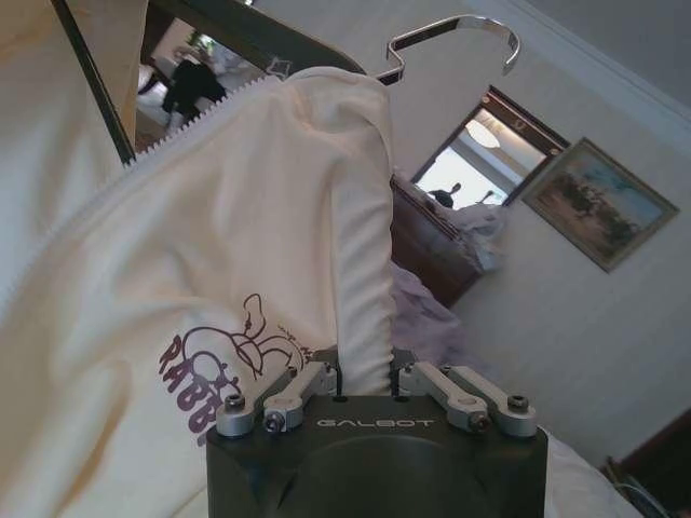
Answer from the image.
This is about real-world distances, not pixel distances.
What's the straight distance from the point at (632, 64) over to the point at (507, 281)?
1.69 metres
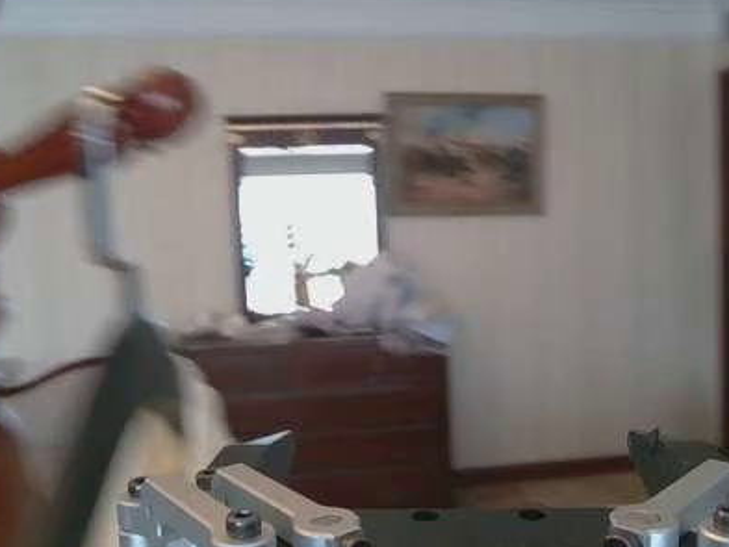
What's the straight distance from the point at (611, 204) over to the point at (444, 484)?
1.67 metres
